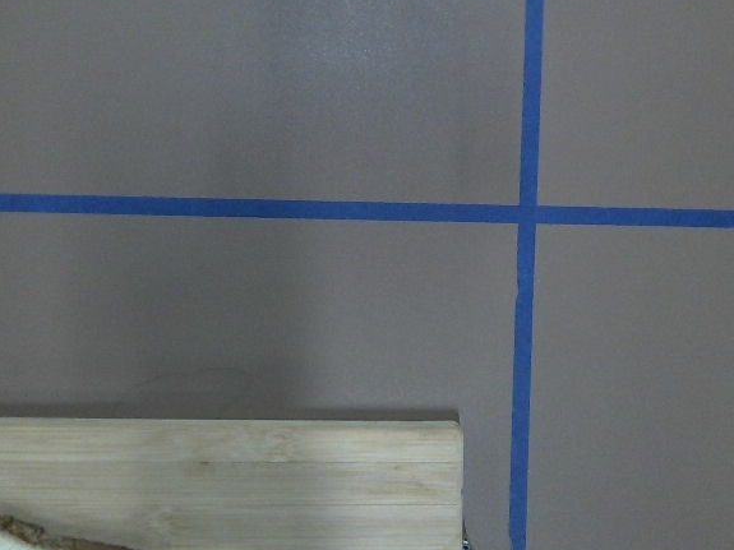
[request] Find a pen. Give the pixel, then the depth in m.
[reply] Not found
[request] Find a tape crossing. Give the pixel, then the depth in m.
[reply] (522, 215), 0.33 m
